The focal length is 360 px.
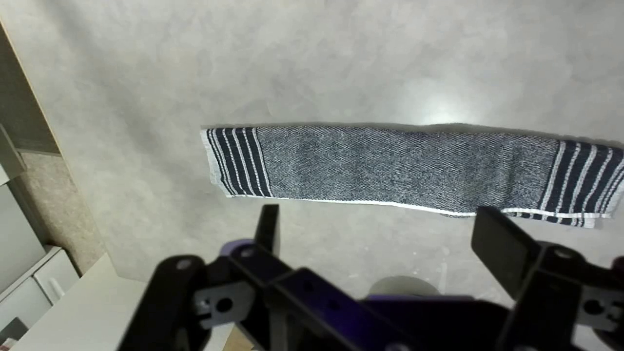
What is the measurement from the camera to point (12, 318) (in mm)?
2177

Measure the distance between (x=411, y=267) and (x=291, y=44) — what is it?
48.2 centimetres

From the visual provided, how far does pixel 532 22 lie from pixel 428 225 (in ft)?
1.170

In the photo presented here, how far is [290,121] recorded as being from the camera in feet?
2.001

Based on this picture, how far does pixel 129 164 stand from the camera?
0.757 meters

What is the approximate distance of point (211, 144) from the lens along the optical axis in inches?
25.85

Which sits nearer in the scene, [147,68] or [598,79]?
[598,79]

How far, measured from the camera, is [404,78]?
0.528 m

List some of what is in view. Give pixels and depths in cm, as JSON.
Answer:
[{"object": "towel", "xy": [390, 166], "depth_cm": 58.5}]

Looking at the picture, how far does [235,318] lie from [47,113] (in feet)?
2.729

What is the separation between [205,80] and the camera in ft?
1.999

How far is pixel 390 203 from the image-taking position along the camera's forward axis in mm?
626

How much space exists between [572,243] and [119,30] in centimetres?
84.5

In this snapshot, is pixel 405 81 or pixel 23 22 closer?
pixel 405 81

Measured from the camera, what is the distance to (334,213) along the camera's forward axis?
69.3 cm

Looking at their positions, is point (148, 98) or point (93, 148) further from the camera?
point (93, 148)

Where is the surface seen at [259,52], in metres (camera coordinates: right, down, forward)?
(-0.085, -0.196, 0.561)

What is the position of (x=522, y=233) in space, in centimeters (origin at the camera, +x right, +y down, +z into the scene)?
(7.6, 2.0, 13.0)
